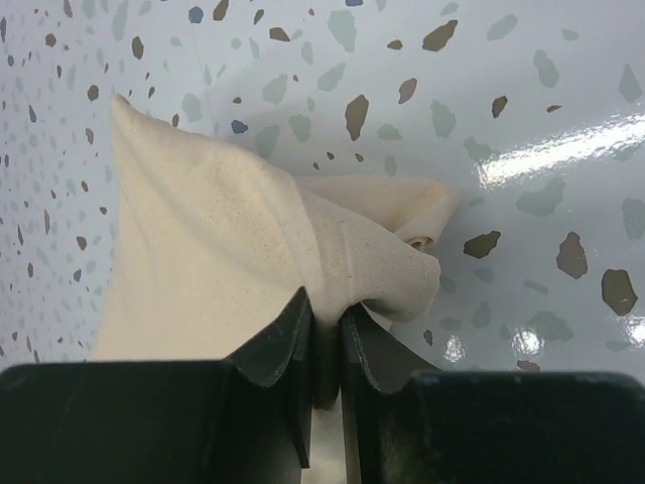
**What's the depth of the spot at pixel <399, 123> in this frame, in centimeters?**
21.5 cm

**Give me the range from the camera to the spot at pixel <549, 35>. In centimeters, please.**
17.4 cm

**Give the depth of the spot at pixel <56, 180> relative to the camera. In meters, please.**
0.414 m

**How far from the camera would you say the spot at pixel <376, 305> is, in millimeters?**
133 mm

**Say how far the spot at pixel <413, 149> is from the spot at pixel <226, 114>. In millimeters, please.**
142 mm

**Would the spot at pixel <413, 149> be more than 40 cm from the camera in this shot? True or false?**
false

